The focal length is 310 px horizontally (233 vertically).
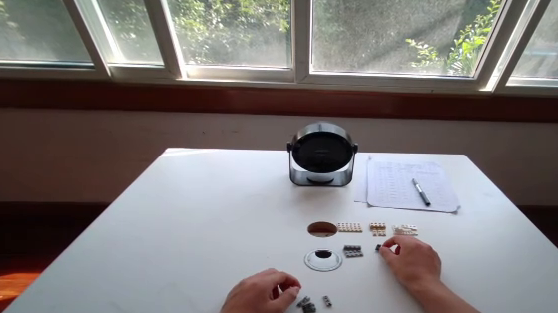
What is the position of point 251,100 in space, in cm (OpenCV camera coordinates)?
(-11.3, -32.3, 162.8)

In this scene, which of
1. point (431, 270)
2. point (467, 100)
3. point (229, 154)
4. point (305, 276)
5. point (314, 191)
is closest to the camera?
point (431, 270)

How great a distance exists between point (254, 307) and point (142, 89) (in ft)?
4.711

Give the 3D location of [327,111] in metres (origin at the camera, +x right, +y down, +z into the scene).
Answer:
(0.258, -0.291, 1.709)

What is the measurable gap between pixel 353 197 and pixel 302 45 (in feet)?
2.764

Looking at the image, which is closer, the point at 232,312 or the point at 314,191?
the point at 232,312

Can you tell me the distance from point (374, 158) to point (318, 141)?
279 millimetres

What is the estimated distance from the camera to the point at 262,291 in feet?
1.227

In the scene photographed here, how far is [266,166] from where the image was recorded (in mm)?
905

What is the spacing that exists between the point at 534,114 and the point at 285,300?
169.2 centimetres

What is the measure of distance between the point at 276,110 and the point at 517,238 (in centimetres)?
134.1

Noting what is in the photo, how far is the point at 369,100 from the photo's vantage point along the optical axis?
156.1cm

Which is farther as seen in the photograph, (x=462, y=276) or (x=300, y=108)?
(x=300, y=108)

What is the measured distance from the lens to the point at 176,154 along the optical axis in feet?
3.222

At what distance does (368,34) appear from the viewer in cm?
123.8

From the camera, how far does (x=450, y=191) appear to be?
0.721m

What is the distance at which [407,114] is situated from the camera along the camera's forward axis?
1633 millimetres

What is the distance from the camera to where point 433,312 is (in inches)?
13.35

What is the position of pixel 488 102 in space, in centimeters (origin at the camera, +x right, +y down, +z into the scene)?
(92.2, -31.5, 139.3)

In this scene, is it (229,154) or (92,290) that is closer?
(92,290)

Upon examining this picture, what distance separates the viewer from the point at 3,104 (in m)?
1.789

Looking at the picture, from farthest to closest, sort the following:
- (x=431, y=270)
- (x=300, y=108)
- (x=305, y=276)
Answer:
(x=300, y=108) → (x=305, y=276) → (x=431, y=270)

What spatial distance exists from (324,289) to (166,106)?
1.482 m
